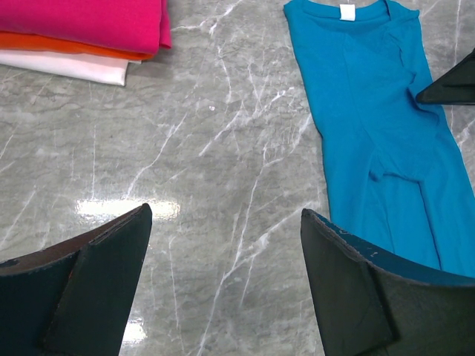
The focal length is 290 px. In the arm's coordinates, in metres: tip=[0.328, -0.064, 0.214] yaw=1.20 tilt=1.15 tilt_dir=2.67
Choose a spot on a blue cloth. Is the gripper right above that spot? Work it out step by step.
Blue cloth: pixel (401, 193)
Going straight down, the gripper lands at: (192, 237)
Error right in the picture ≈ 0.290 m
Error up in the picture ≈ 0.069 m
Picture right, in the arm's axes = (cos(yaw), sin(yaw)) = (cos(1.20), sin(1.20)) = (0.362, 0.932)
Picture up, in the arm's axes = (-sin(yaw), cos(yaw)) = (-0.932, 0.362)
Move = error right × picture right + error up × picture up = 0.290 × (0.362, 0.932) + 0.069 × (-0.932, 0.362) = (0.041, 0.295) m
Target = tip + move = (0.328, -0.064) + (0.041, 0.295) = (0.369, 0.231) m
Length of the move = √(0.041² + 0.295²) = 0.298 m
Lined up (within 0.02 m)? 0.298 ≥ 0.02, so no
